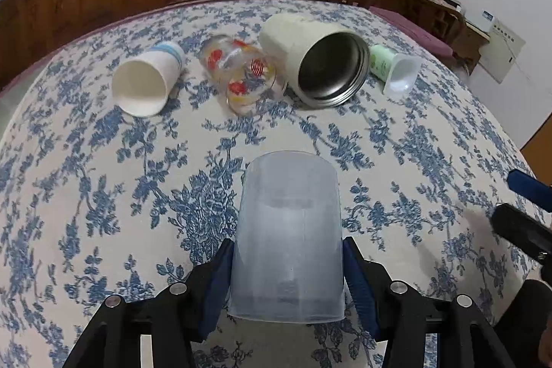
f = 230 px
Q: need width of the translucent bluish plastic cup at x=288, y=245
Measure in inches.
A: 1.9 inches
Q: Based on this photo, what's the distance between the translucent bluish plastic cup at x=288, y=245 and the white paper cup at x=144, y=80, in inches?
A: 8.5 inches
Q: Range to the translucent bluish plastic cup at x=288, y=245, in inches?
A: 3.7 inches
